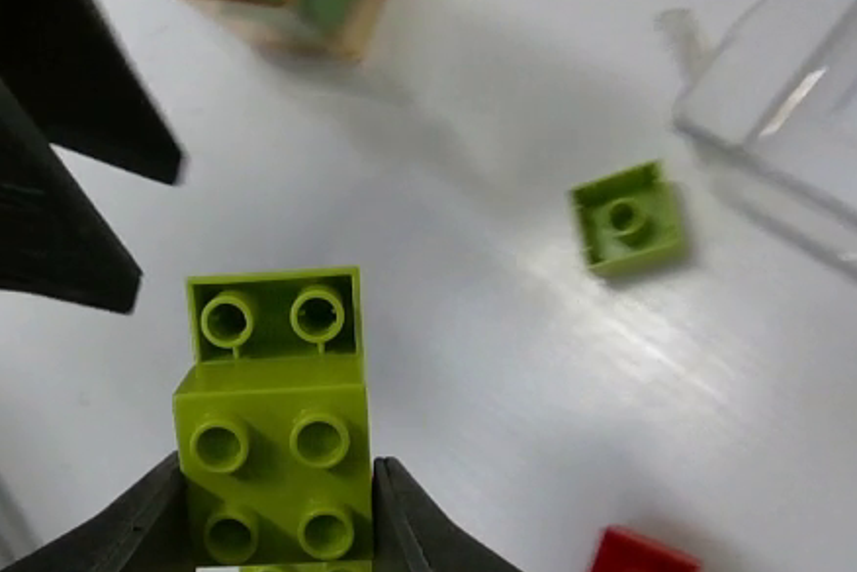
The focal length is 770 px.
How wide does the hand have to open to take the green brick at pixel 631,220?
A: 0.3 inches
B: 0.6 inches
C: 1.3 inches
C
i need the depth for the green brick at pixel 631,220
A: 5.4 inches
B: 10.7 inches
B
